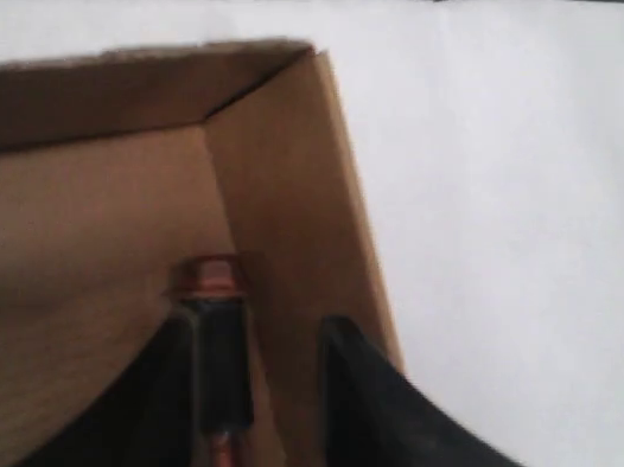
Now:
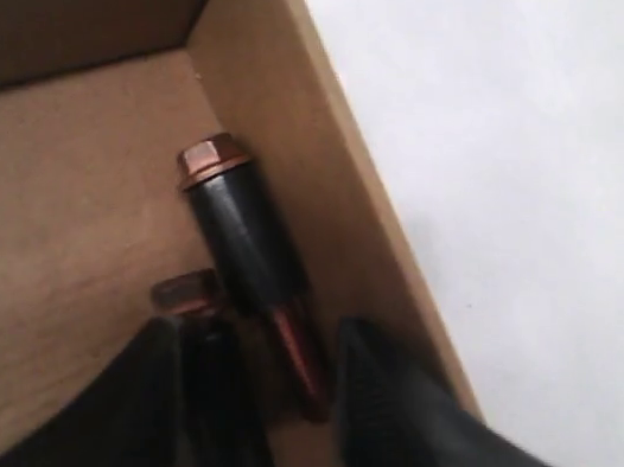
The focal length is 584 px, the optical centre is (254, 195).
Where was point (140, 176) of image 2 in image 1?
[148, 247]
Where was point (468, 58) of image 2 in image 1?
[428, 164]
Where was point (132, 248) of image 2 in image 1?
[134, 320]
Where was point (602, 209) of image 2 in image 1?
[514, 307]
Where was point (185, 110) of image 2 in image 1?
[194, 186]
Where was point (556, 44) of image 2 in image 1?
[493, 159]
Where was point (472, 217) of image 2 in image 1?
[420, 308]
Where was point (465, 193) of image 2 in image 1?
[416, 286]
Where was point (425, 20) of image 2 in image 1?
[399, 125]
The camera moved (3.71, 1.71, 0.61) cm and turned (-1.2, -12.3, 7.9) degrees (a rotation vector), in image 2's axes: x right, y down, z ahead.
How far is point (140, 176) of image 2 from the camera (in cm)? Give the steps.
Match in image 1: (148, 247)
Lens distortion: small
Without the rotation = (148, 247) rotated by (1.2, 12.3, -7.9) degrees = (281, 239)
Parallax in x = 281 - 140 = 141 px
Pixels from centre = 281 - 254 = 27 px
Depth = (focal length * move right - pixels from centre * move ahead) / parallax = (584 * 3.71 - 27 * 0.61) / 141 = (2166.64 - 16.47) / 141 = 2150.17 / 141 = 15.2 cm
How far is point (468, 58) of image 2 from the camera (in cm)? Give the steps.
Match in image 1: (428, 164)
Lens distortion: small
Without the rotation = (428, 164) rotated by (1.2, 12.3, -7.9) degrees = (569, 113)
Parallax in x = 569 - 468 = 101 px
Pixels from centre = 569 - 254 = 315 px
Depth = (focal length * move right - pixels from centre * move ahead) / parallax = (584 * 3.71 - 315 * 0.61) / 101 = (2166.64 - 192.15) / 101 = 1974.49 / 101 = 19.5 cm
